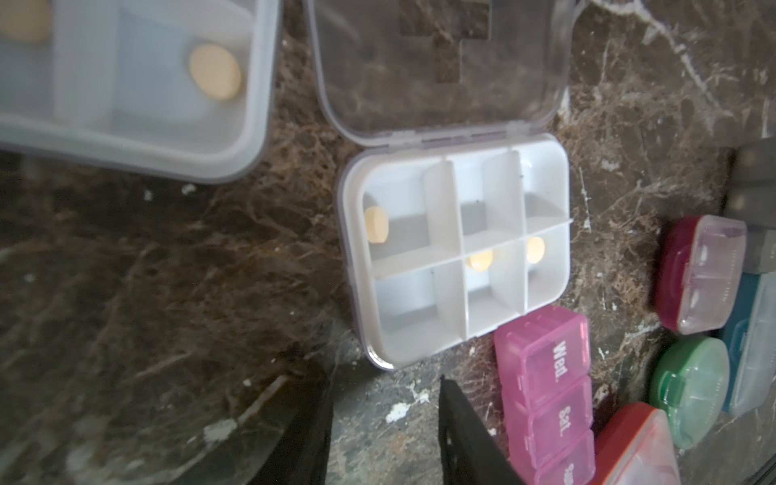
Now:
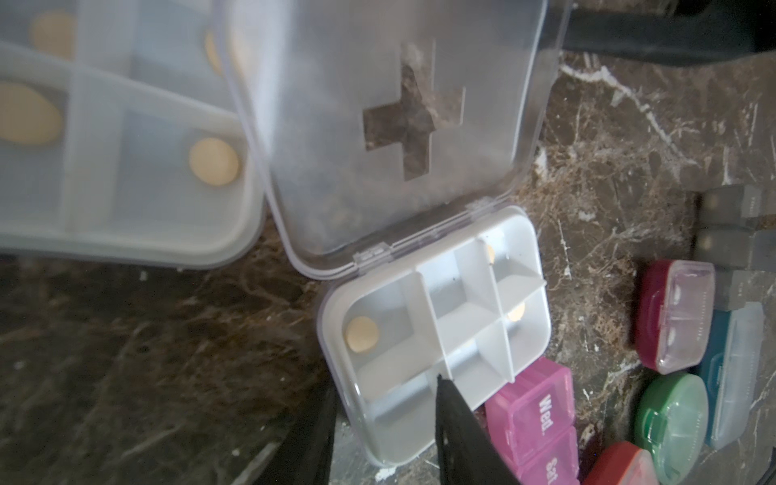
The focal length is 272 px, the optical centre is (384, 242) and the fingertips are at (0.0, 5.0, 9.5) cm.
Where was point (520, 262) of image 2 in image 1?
[546, 200]
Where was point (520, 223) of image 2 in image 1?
[553, 151]
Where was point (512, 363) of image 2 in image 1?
[527, 298]
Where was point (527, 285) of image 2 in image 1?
[552, 220]
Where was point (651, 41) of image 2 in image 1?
out of view
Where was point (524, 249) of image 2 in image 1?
[552, 186]
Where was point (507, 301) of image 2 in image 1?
[531, 224]
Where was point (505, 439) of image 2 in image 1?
[517, 384]
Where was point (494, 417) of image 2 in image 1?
[505, 363]
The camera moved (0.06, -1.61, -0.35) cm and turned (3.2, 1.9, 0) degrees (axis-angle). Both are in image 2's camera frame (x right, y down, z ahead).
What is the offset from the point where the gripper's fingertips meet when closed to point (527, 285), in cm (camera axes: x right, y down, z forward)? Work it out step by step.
In image 1: (552, 220)
Lens distortion: small, but non-square pixels can throw off triangulation
Estimated depth: about 10.8 cm
Right of the camera = (x - centre x) * depth / focal length = (527 - 384) * 10.8 / 272 = 5.7 cm
Down from the camera = (y - centre y) * depth / focal length = (285 - 242) * 10.8 / 272 = 1.7 cm
Offset = (right, down, depth) - fingertips = (5.7, 1.7, 10.8) - (0.0, 5.0, 9.5) = (5.7, -3.3, 1.3) cm
If I closed now, would that point be between the fingertips? no
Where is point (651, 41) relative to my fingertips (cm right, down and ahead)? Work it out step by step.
In image 1: out of view, so can't triangulate
Estimated depth: about 8.8 cm
Right of the camera: about 8.7 cm
Down from the camera: about -6.2 cm
Offset = (right, down, depth) - fingertips = (8.7, -6.2, 8.8) - (0.0, 5.0, 9.5) = (8.7, -11.2, -0.7) cm
If I closed now, would that point be between the fingertips? no
